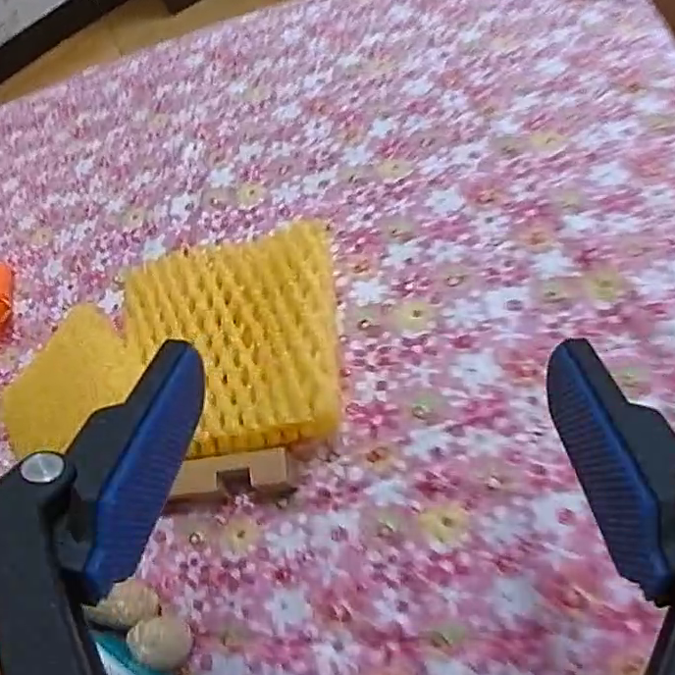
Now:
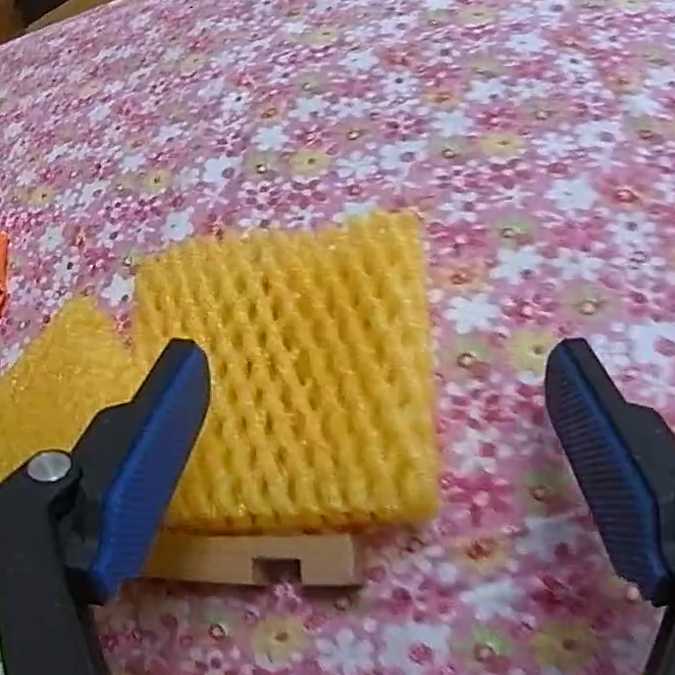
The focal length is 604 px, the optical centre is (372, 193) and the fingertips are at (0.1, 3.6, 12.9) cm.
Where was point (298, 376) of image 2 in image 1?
[244, 342]
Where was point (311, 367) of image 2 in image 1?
[253, 335]
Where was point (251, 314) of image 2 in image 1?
[209, 303]
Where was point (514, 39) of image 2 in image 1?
[408, 84]
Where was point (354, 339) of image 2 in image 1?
[280, 312]
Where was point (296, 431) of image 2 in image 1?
[243, 379]
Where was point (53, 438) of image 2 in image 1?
[59, 430]
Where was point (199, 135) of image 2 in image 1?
[166, 179]
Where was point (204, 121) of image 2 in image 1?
[169, 167]
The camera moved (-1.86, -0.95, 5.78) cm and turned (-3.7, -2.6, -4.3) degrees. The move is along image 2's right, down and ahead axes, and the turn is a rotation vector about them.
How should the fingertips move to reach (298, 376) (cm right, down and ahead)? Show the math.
Match in image 1: (244, 342)
Lens distortion: small
Corrected for the turn = (244, 342) rotated by (3.7, 2.6, 4.3) degrees = (265, 291)
Disparity in y = 291 - 376 = -85 px
Pixels from centre = 291 - 193 = 98 px
Depth = (focal length · move down - pixels from centre · move ahead) / disparity = (604 · (-0.95) - 98 · 5.78) / (-85) = (-573.8 - 566.44) / (-85) = -1140.24 / (-85) = 13.4 cm
Right of the camera ≈ -1.7 cm
Down from the camera ≈ 4.2 cm
Offset = (right, down, depth) - fingertips = (-1.7, 4.2, 13.4) - (0.1, 3.6, 12.9) = (-1.8, 0.6, 0.5) cm
Between the fingers? yes
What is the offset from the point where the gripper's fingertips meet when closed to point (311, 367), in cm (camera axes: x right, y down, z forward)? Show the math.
Match in image 1: (253, 335)
Lens distortion: small
Corrected for the turn = (253, 335) rotated by (3.7, 2.6, 4.3) degrees = (274, 285)
Disparity in y = 285 - 367 = -82 px
Pixels from centre = 285 - 193 = 92 px
Depth = (focal length · move down - pixels from centre · move ahead) / disparity = (604 · (-0.95) - 92 · 5.78) / (-82) = (-573.8 - 531.76) / (-82) = -1105.56 / (-82) = 13.5 cm
Right of the camera = (x - centre x) · depth / focal length = (311 - 372) · 13.5 / 604 = -1.4 cm
Down from the camera = (y - centre y) · depth / focal length = (367 - 193) · 13.5 / 604 = 3.9 cm
Offset = (right, down, depth) - fingertips = (-1.4, 3.9, 13.5) - (0.1, 3.6, 12.9) = (-1.5, 0.3, 0.6) cm
Between the fingers? yes
